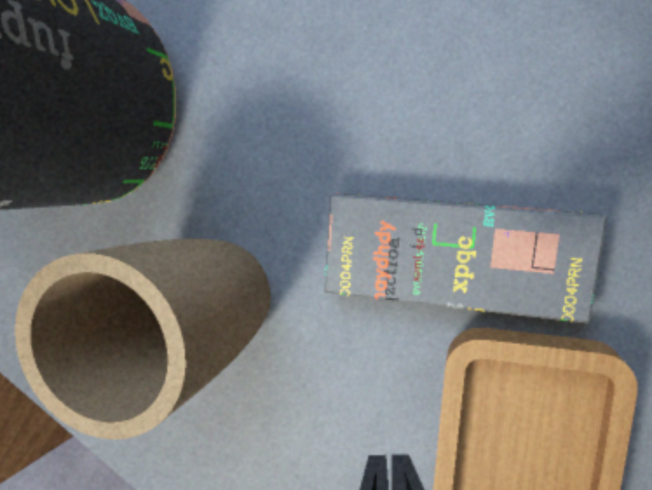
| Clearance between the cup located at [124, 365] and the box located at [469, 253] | 2.1 centimetres |
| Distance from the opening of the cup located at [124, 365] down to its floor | 6.5 centimetres |
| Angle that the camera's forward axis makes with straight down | 17 degrees |
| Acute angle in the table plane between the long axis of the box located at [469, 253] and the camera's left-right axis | 4 degrees |
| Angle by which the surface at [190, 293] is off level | 90 degrees |
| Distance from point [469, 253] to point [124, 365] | 11.0 centimetres |
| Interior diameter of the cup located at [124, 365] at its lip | 3.8 centimetres |
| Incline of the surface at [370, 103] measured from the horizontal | 0 degrees |
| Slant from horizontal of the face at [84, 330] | 89 degrees |
